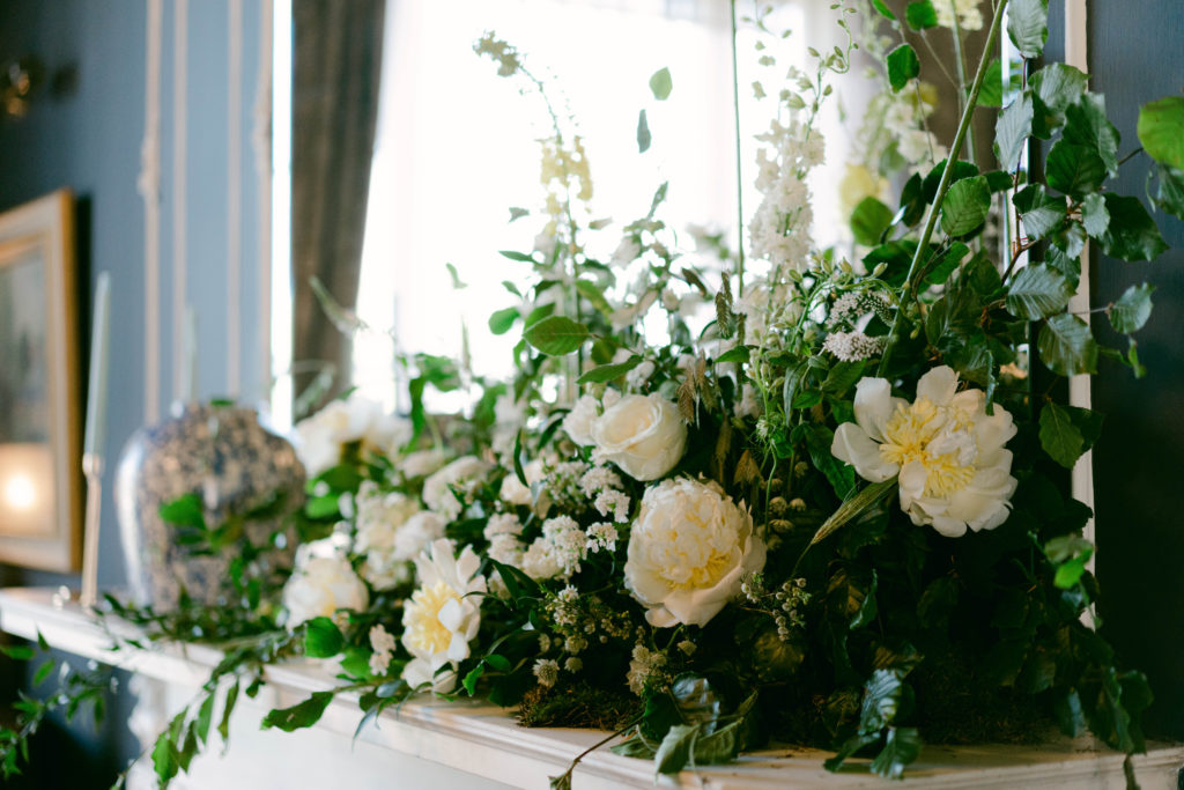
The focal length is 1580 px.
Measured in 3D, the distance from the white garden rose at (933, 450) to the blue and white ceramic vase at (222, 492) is 104.3 cm.
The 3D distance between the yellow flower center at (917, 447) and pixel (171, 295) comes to 191.7 cm.
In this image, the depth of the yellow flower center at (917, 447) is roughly 106.8 cm.
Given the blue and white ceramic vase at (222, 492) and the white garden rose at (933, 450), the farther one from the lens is the blue and white ceramic vase.
